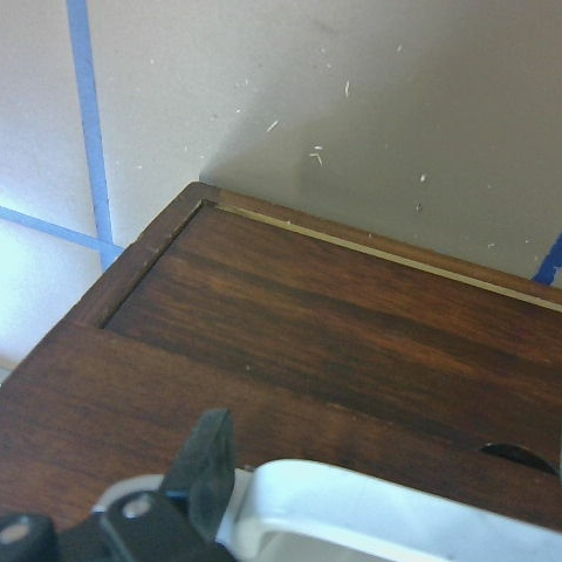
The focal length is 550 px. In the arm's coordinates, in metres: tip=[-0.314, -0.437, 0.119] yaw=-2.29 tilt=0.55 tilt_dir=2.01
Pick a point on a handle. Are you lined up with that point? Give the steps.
Handle: at (360, 498)
Going straight down, the gripper lands at: (449, 193)
Offset right in the picture ≈ -0.006 m
Offset up in the picture ≈ -0.010 m
Picture right, in the arm's axes = (cos(yaw), sin(yaw)) = (cos(-2.29), sin(-2.29)) = (-0.659, -0.752)
Picture up, in the arm's axes = (-sin(yaw), cos(yaw)) = (0.752, -0.659)
Move = offset right × picture right + offset up × picture up = -0.006 × (-0.659, -0.752) + (-0.010) × (0.752, -0.659) = (-0.004, 0.011) m
New position = tip + move = (-0.314, -0.437) + (-0.004, 0.011) = (-0.318, -0.426) m
Distance to move = √((-0.004)² + 0.011²) = 0.012 m
Lined up (within 0.02 m)? 0.012 < 0.02, so yes
